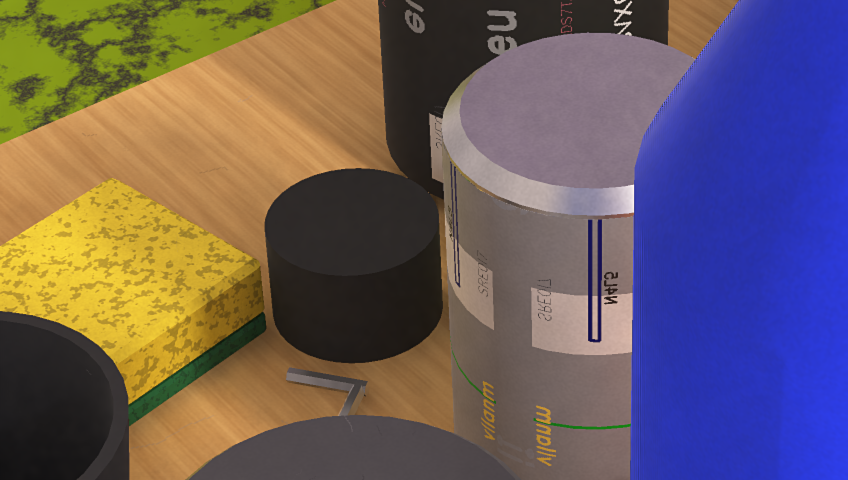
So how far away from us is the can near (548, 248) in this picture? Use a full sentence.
The depth at the can near (548, 248) is 54.3 cm.
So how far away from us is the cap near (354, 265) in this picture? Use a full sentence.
The depth at the cap near (354, 265) is 66.6 cm.
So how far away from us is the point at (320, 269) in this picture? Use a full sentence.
The depth at the point at (320, 269) is 66.6 cm.
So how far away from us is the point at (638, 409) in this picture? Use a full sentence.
The depth at the point at (638, 409) is 36.9 cm.
